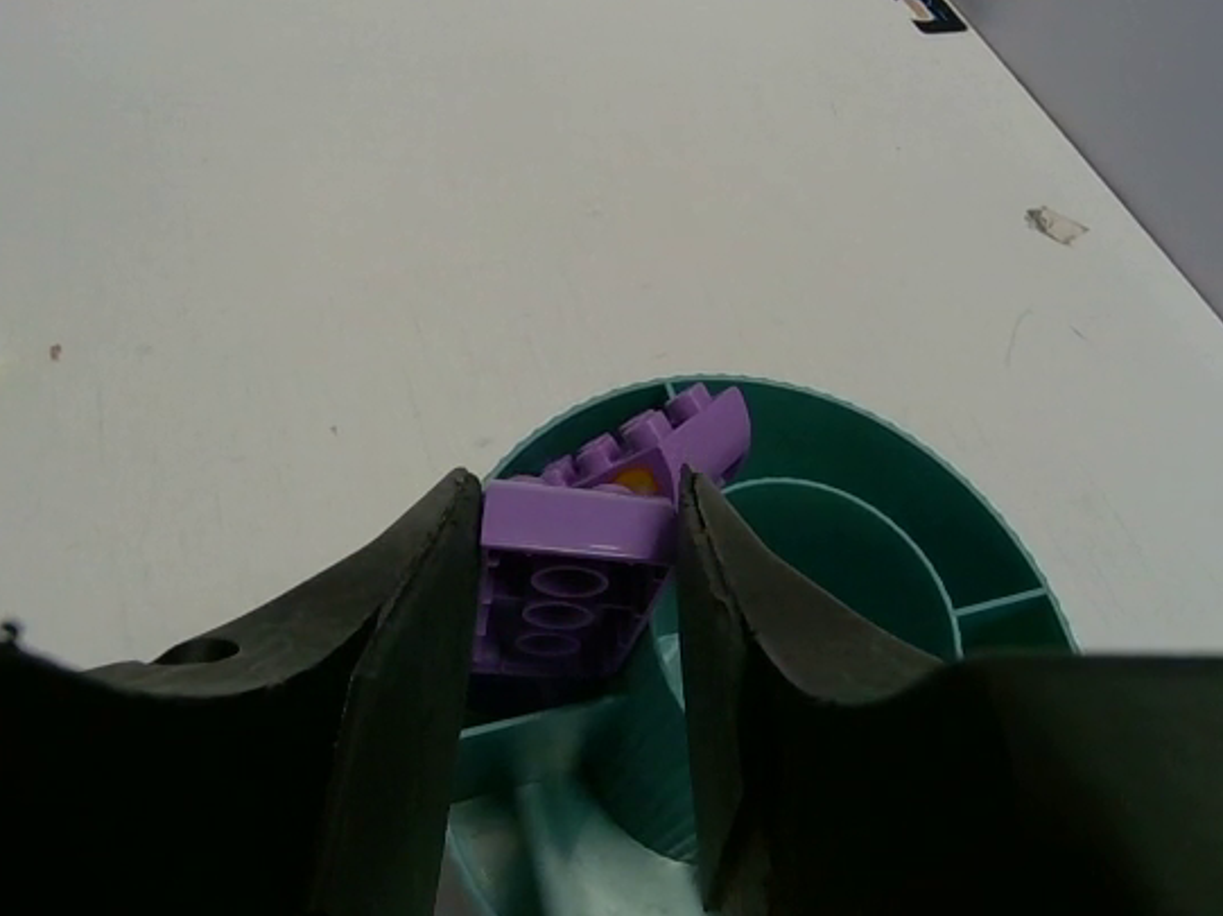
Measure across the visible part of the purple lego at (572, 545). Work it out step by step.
Real size ~ 5.9 cm
Edges: (499, 672), (651, 410)
Size in the image = sqrt((651 - 499)**2 + (672 - 410)**2) = 303 px
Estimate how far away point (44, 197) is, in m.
0.346
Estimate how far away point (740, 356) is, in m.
0.358
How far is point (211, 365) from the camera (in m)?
0.316
